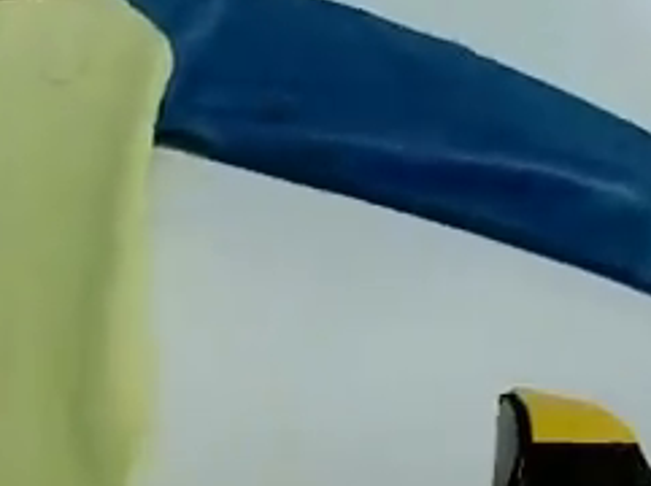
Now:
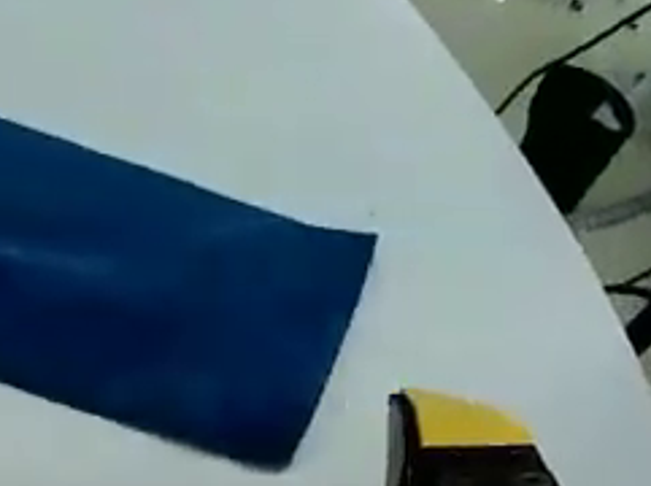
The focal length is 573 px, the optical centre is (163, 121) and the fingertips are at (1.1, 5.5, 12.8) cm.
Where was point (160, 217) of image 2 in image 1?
[631, 154]
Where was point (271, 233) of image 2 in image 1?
out of view
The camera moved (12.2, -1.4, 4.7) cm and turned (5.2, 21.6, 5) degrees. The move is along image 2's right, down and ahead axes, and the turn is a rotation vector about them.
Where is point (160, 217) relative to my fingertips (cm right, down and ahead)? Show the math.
In image 1: (631, 154)
Lens distortion: too large to triangulate
Depth by eye ≈ 19.7 cm
Right of the camera = (x - centre x) × depth / focal length = (160 - 163) × 19.7 / 573 = -0.1 cm
Down from the camera = (y - centre y) × depth / focal length = (217 - 121) × 19.7 / 573 = 3.3 cm
From the fingertips = (right, down, depth) - fingertips = (-0.1, 3.3, 19.7) - (1.1, 5.5, 12.8) = (-1.2, -2.2, 6.9) cm
Between the fingers? no
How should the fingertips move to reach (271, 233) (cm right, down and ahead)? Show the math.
In image 1: out of view, so can't triangulate
Depth by eye ≈ 19.0 cm
Right of the camera = (x - centre x) × depth / focal length = (271 - 163) × 19.0 / 573 = 3.6 cm
Down from the camera = (y - centre y) × depth / focal length = (233 - 121) × 19.0 / 573 = 3.7 cm
From the fingertips = (right, down, depth) - fingertips = (3.6, 3.7, 19.0) - (1.1, 5.5, 12.8) = (2.5, -1.8, 6.2) cm
Between the fingers? no
